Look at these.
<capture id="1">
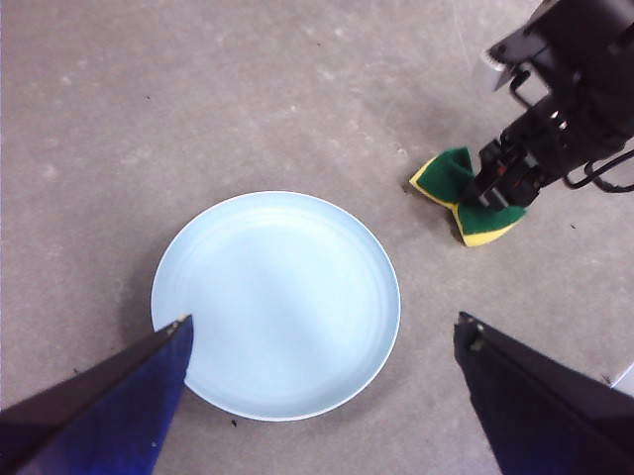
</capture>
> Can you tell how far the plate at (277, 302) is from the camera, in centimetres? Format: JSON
{"estimate_cm": 38.9}
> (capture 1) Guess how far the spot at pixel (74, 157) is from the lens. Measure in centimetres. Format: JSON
{"estimate_cm": 44.6}
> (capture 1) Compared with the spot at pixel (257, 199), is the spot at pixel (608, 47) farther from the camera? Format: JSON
{"estimate": false}
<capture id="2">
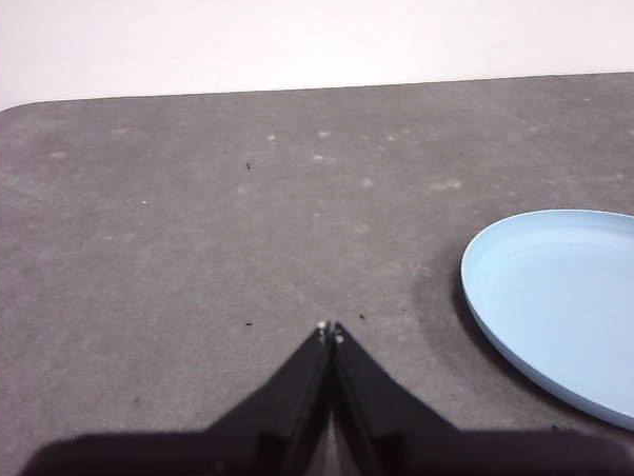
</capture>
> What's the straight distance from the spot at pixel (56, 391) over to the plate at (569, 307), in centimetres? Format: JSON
{"estimate_cm": 31.5}
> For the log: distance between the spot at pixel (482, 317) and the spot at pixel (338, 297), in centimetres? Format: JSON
{"estimate_cm": 9.8}
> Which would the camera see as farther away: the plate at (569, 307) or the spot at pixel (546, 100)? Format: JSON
{"estimate": "spot at pixel (546, 100)"}
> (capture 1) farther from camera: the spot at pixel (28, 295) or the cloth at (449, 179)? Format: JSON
{"estimate": "cloth at (449, 179)"}
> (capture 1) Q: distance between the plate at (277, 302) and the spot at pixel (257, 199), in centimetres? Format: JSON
{"estimate_cm": 10.1}
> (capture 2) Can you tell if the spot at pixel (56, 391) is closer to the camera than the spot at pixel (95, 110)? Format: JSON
{"estimate": true}
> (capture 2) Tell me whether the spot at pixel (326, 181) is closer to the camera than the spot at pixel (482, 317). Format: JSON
{"estimate": false}
